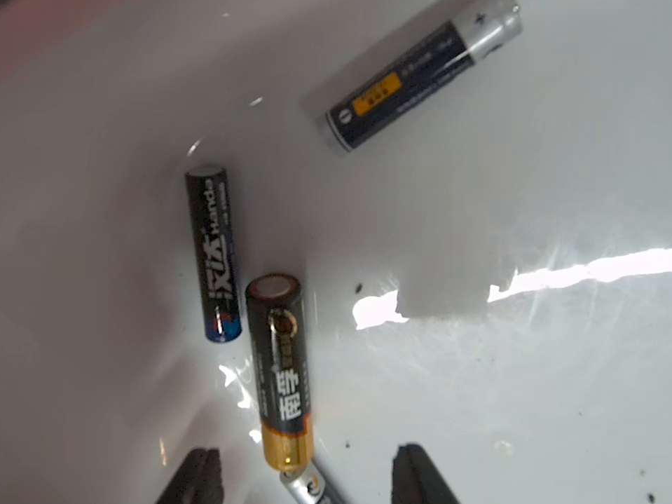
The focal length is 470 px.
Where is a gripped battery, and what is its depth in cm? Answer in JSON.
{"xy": [317, 495], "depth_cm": 13.5}
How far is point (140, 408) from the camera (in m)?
0.112
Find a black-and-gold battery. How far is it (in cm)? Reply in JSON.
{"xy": [275, 291], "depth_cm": 11.5}
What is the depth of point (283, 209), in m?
0.116
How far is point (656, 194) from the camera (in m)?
0.097
